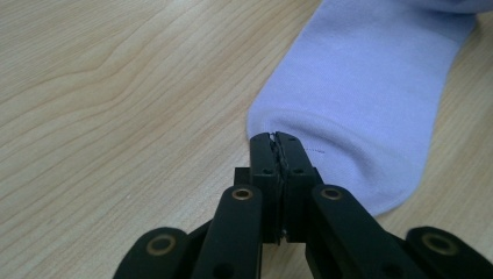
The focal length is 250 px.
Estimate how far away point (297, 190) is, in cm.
7.4
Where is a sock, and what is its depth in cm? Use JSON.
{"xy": [351, 91], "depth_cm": 13.0}
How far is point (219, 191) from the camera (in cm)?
11.0
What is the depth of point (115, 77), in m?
0.136
